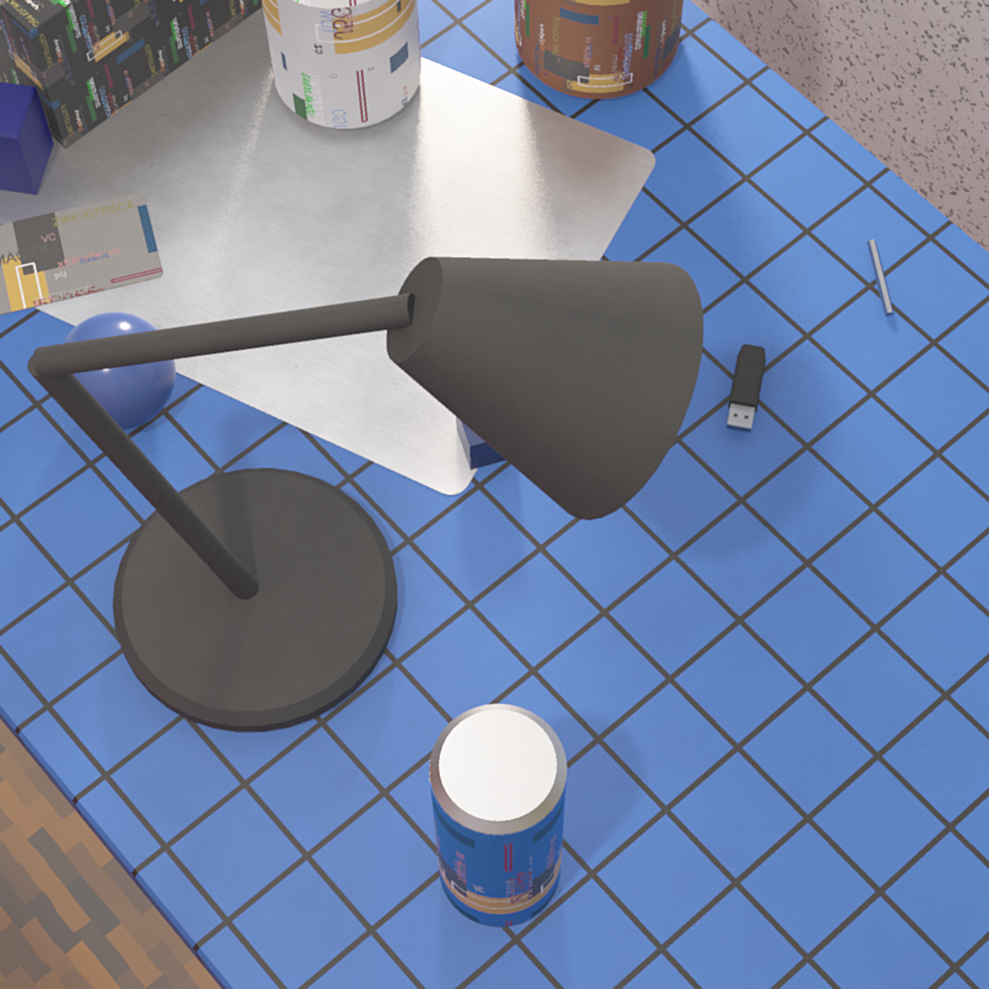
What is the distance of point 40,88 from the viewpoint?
1.076m

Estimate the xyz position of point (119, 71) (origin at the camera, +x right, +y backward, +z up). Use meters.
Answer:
(-0.195, -1.101, 0.219)

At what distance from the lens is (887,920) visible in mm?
920

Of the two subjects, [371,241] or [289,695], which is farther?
[371,241]

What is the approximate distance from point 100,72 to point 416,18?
165 millimetres

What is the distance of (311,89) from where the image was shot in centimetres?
108.7

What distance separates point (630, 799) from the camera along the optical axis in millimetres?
946

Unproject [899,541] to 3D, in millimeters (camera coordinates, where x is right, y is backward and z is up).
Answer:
(192, -1004, -22)

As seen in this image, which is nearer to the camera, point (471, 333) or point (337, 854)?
point (471, 333)

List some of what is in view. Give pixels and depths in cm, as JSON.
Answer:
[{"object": "plug", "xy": [746, 387], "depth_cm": 103.2}]

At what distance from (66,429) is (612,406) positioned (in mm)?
384

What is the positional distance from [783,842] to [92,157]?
50.3 centimetres

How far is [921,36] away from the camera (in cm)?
140.8

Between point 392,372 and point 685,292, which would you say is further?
point 392,372

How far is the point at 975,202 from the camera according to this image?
4.842 ft

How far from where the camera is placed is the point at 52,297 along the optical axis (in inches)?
42.12

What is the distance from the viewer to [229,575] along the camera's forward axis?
95.3 centimetres

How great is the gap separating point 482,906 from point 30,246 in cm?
42.5
